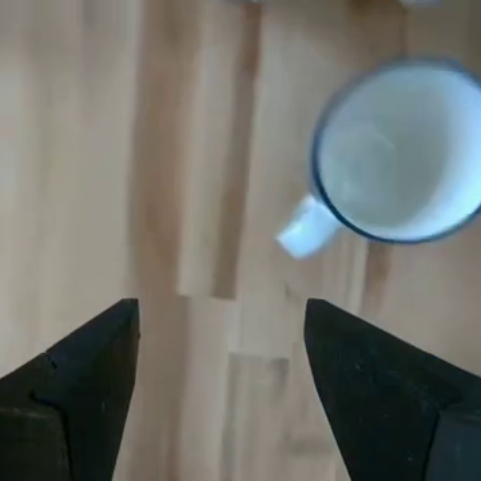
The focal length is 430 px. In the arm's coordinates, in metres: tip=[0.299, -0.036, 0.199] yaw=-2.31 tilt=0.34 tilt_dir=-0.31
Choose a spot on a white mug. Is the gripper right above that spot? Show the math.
White mug: pixel (401, 195)
Spot straight below the gripper: (246, 259)
Gap right in the picture ≈ 0.080 m
Gap up in the picture ≈ 0.039 m
Picture right, in the arm's axes = (cos(yaw), sin(yaw)) = (cos(-2.31), sin(-2.31)) = (-0.674, -0.739)
Picture up, in the arm's axes = (-sin(yaw), cos(yaw)) = (0.739, -0.674)
Move = gap right × picture right + gap up × picture up = 0.080 × (-0.674, -0.739) + 0.039 × (0.739, -0.674) = (-0.025, -0.085) m
Target = tip + move = (0.299, -0.036) + (-0.025, -0.085) = (0.274, -0.121) m
Length of the move = √((-0.025)² + (-0.085)²) = 0.089 m
Lined up (within 0.02 m)? 0.089 ≥ 0.02, so no
